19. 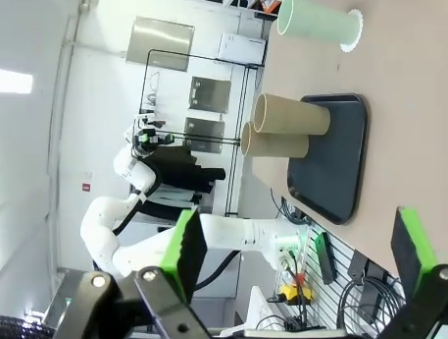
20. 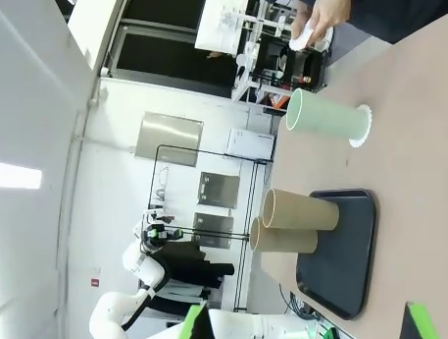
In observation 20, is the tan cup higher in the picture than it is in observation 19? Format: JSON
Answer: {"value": "no"}
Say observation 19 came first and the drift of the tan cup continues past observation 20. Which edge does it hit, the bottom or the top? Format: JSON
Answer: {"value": "the bottom"}
